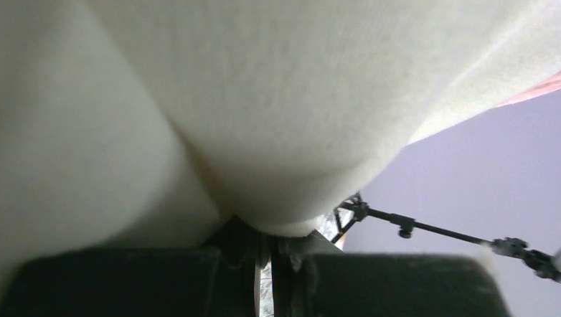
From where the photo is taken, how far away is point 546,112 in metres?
0.656

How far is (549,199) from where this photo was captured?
636mm

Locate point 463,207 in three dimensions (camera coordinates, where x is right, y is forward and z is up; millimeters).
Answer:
(419, 707, -113)

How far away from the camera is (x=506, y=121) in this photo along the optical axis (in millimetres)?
688

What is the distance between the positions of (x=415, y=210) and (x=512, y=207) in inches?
7.67

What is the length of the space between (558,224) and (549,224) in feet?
0.042

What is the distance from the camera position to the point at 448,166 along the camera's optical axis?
2.404 ft

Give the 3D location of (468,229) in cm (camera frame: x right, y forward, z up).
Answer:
(42.5, 69.7, -16.1)

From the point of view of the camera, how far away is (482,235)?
68.4 centimetres

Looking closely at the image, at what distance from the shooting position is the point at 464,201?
70.9 centimetres

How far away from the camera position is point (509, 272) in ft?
2.140

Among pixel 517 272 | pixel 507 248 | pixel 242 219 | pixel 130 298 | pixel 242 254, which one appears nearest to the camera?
pixel 130 298

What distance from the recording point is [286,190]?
0.105 metres

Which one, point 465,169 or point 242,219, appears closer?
point 242,219

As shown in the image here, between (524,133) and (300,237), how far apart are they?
2.581 feet

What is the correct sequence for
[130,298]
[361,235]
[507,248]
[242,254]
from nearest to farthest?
[130,298] → [242,254] → [507,248] → [361,235]

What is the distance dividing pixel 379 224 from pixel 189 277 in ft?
2.680

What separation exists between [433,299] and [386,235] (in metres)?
0.810

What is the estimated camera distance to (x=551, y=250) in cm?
62.5

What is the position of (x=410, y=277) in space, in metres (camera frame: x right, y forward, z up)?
(0.013, 0.032, -0.012)

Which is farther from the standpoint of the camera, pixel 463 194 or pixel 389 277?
pixel 463 194

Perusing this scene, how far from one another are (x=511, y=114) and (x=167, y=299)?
2.775 feet

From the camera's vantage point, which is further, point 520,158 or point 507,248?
point 520,158
